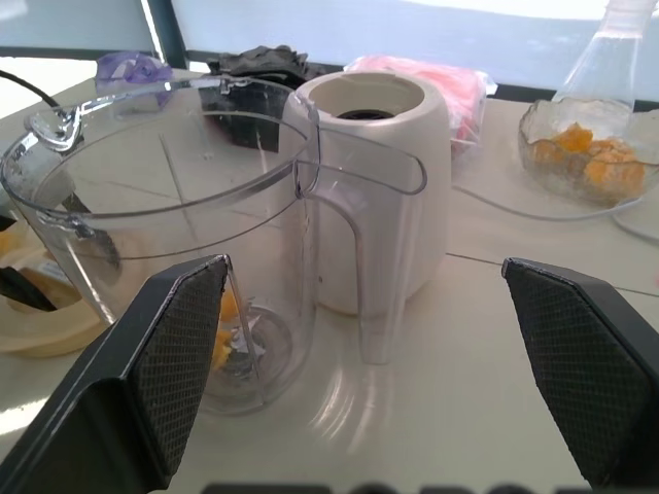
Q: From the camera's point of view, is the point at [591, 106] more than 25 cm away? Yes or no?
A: Yes.
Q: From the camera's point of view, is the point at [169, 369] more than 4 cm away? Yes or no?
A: Yes.
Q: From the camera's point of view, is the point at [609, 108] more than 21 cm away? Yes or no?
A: Yes.
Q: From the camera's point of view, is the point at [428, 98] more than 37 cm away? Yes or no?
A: No.
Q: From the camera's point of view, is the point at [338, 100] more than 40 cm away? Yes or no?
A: No.
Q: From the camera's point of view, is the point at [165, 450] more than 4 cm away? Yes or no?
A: Yes.
